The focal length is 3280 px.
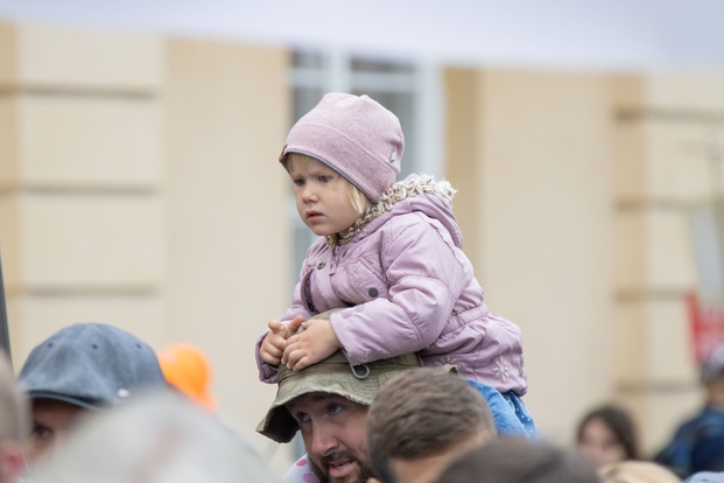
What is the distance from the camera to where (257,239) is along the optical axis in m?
16.9

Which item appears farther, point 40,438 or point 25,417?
point 40,438

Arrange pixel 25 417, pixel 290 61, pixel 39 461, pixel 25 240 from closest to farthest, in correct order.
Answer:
pixel 25 417 → pixel 39 461 → pixel 25 240 → pixel 290 61

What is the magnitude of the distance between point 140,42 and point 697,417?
3368 mm

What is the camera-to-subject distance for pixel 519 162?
62.4 feet

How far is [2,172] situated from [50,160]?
235mm

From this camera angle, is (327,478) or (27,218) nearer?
(327,478)

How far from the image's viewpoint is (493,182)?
18.8 meters

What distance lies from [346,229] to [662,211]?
12.7 m

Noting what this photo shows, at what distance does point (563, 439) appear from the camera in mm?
4809

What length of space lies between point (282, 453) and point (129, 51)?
7.35 ft

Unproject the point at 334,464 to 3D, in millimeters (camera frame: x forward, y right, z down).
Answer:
(6774, -58, 461)

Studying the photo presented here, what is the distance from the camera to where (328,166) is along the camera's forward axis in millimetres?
6820

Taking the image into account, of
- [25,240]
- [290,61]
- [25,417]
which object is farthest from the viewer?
[290,61]

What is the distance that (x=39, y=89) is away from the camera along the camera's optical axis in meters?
15.6

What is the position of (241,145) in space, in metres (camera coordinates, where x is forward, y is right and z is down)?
(16.92, -0.62, -0.50)

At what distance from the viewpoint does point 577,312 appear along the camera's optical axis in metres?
19.4

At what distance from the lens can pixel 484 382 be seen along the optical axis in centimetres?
665

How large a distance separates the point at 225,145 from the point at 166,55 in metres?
0.57

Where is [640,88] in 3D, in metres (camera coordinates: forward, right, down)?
(19.58, 1.66, -0.91)

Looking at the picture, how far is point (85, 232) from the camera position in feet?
51.5

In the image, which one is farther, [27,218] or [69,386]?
[27,218]

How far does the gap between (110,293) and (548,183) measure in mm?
4179
